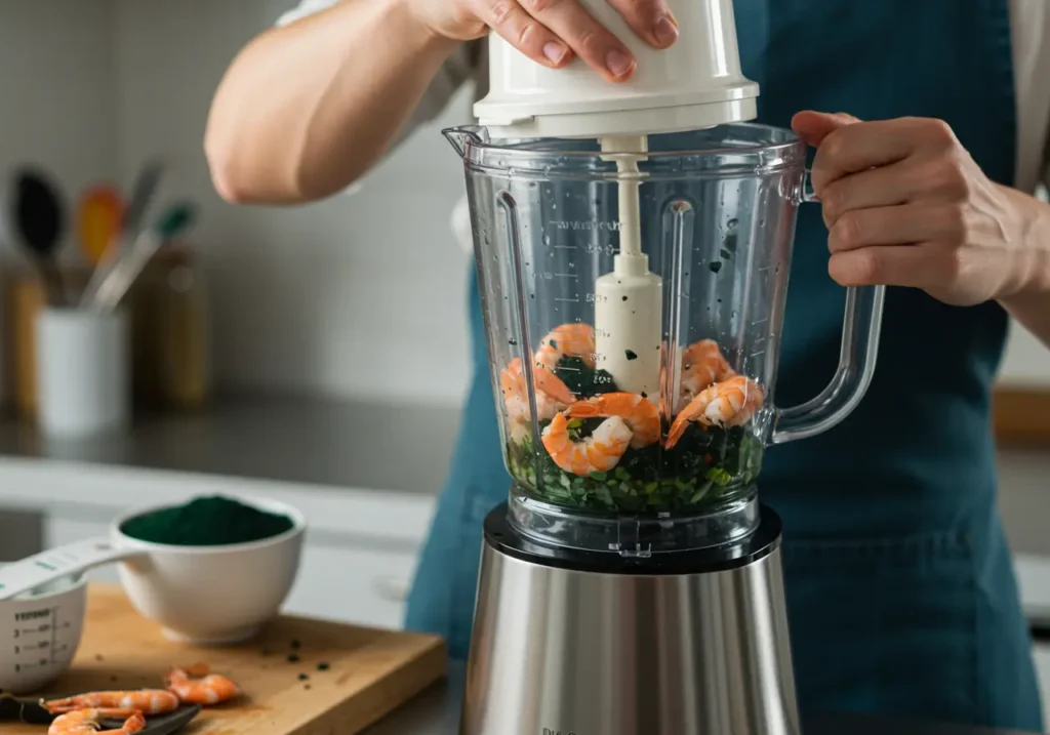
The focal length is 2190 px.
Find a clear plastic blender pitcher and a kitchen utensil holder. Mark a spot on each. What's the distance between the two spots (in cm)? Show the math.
Clear plastic blender pitcher: at (644, 329), depth ≈ 111.0 cm
Kitchen utensil holder: at (83, 372), depth ≈ 229.5 cm
Offset in the image plane ≈ 52.4 cm
Depth offset = 229.5 − 111.0 = 118.5 cm
Distance = √(offset in the image plane² + depth offset²) = √(52.4² + 118.5²) = 129.6 cm
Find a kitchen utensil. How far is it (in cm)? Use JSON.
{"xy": [128, 227], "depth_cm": 239.7}
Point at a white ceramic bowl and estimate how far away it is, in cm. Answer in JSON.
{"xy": [212, 579], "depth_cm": 125.4}
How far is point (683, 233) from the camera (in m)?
1.126
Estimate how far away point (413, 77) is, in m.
1.263
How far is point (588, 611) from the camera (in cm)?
109.3
